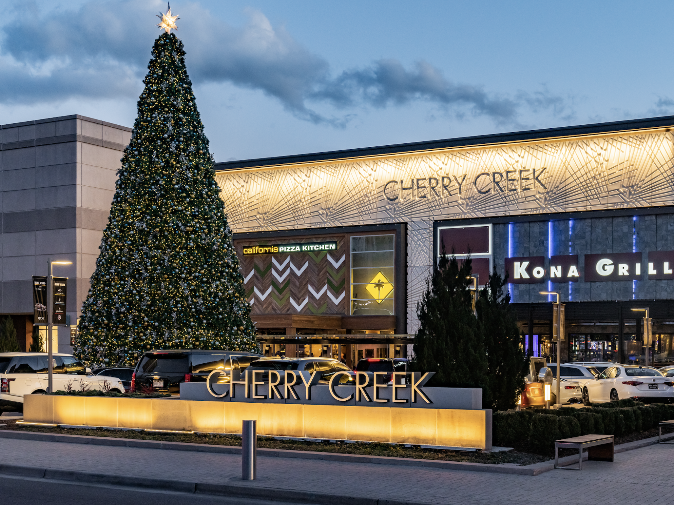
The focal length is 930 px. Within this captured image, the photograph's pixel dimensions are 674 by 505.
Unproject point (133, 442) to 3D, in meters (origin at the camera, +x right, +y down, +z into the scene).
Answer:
(-4.02, 3.75, 18.30)

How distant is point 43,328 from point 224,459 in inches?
1819

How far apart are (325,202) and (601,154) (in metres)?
17.8

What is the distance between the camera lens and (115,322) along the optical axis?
33.8 m

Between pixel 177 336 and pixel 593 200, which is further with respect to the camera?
pixel 593 200

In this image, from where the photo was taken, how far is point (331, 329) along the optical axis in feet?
191

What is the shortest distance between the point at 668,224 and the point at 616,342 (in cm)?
714

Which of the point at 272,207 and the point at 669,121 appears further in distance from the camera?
the point at 272,207

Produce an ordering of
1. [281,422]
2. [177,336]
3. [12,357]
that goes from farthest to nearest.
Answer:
[177,336] > [12,357] > [281,422]

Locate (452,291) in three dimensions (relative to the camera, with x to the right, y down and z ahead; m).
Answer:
(2.38, 0.80, 19.17)

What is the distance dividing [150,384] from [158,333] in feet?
29.1

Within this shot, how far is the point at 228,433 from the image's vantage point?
19118 mm

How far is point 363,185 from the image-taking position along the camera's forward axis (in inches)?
2335

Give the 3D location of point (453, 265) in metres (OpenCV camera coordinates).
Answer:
(2.45, 0.26, 19.47)

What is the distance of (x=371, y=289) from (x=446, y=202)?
7.24 m

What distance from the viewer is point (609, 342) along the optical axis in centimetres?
5232

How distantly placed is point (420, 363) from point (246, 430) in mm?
5346

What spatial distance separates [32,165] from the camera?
184 ft

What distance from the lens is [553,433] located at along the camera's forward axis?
55.5ft

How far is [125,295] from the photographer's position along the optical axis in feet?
111

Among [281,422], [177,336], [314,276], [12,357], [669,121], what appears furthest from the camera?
[314,276]

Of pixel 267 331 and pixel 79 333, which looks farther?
pixel 267 331

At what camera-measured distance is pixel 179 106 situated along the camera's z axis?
3434 centimetres
